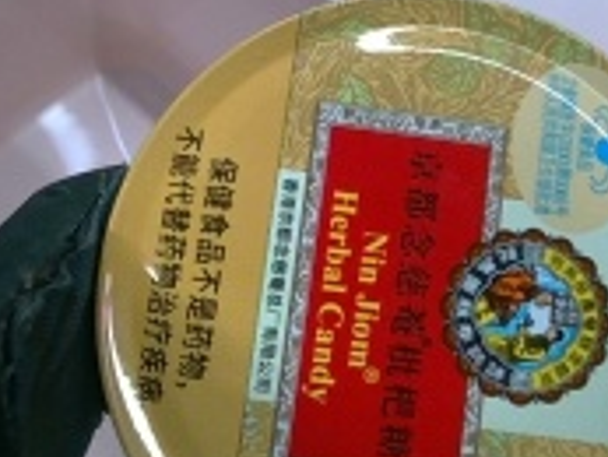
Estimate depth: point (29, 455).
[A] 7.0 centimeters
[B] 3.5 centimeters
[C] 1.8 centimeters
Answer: [A]
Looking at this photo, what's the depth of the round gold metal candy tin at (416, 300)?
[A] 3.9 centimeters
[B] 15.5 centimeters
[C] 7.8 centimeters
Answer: [C]
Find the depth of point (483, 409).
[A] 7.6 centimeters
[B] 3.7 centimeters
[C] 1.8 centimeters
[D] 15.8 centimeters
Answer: [A]
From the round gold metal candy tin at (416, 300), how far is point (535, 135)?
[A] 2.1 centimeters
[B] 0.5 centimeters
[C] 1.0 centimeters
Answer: [A]
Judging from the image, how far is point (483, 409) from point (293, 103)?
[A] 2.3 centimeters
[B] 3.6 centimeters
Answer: [B]
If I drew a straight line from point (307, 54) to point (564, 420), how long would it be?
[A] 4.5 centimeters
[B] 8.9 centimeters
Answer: [A]
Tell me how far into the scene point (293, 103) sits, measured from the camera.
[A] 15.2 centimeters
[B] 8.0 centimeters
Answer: [B]
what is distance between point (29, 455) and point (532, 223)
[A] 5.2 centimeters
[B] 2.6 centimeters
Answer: [A]
